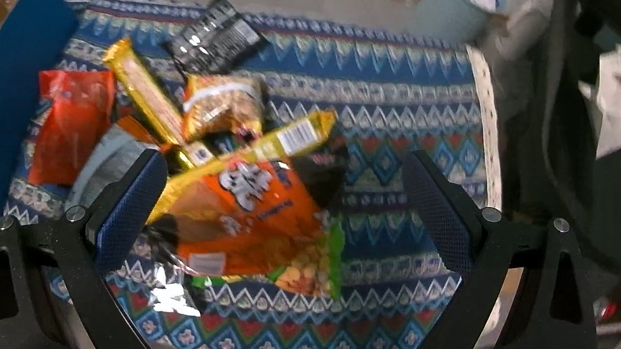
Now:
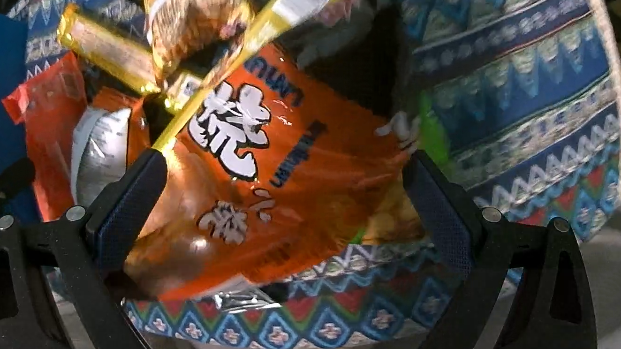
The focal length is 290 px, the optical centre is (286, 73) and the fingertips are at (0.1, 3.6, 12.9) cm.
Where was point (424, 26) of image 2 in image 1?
[358, 176]
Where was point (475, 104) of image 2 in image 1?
[372, 234]
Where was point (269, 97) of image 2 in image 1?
[274, 180]
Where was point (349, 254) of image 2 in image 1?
[258, 295]
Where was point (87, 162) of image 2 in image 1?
[108, 164]
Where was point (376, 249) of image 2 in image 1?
[278, 298]
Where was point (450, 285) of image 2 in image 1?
[320, 343]
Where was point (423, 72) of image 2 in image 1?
[347, 203]
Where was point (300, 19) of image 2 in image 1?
[292, 151]
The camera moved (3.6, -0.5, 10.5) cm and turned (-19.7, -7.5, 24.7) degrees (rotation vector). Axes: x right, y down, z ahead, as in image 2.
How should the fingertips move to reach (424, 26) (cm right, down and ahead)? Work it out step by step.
In image 1: (358, 176)
Lens distortion: too large to triangulate
Depth ≈ 18.8 cm
Right of the camera ≈ 9.9 cm
Down from the camera ≈ -3.4 cm
From the fingertips = (right, down, depth) - fingertips = (9.9, -3.4, 18.8) - (0.1, 3.6, 12.9) = (9.8, -7.0, 5.9) cm
Between the fingers? no
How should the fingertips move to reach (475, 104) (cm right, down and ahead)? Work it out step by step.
In image 1: (372, 234)
Lens distortion: noticeable, but triangulation still works here
With the camera's turn undone = (372, 234) rotated by (19.7, 7.5, -24.7) degrees = (441, 74)
Shift in x = 441 - 475 = -34 px
Pixels from centre = 441 - 286 = 155 px
Depth = (focal length · move right - pixels from centre · move ahead) / shift = (290 · 3.6 - 155 · 10.5) / (-34) = (1044 - 1627.5) / (-34) = -583.5 / (-34) = 17.2 cm
Right of the camera ≈ 13.3 cm
Down from the camera ≈ 2.2 cm
From the fingertips = (right, down, depth) - fingertips = (13.3, 2.2, 17.2) - (0.1, 3.6, 12.9) = (13.2, -1.4, 4.3) cm
Between the fingers? no
